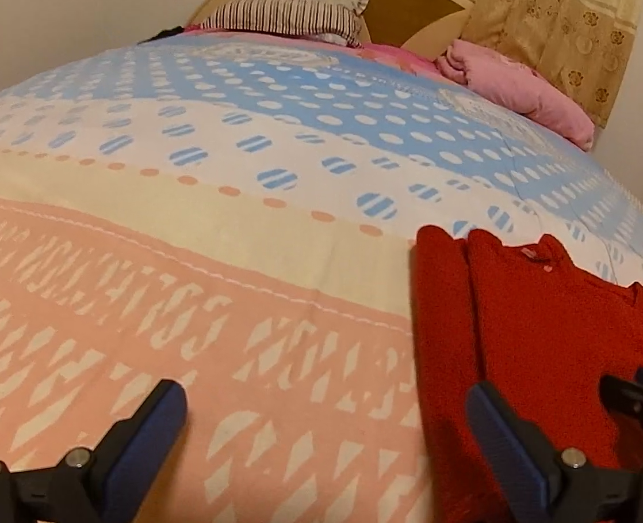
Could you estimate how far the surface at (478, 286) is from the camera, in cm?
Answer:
17.9 cm.
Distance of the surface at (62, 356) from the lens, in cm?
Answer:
11.9 cm.
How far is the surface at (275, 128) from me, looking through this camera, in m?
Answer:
0.322 m.
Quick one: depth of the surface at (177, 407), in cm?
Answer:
10.3 cm.
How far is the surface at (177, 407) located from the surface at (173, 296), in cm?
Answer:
6.5 cm.
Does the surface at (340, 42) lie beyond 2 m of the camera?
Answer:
No.
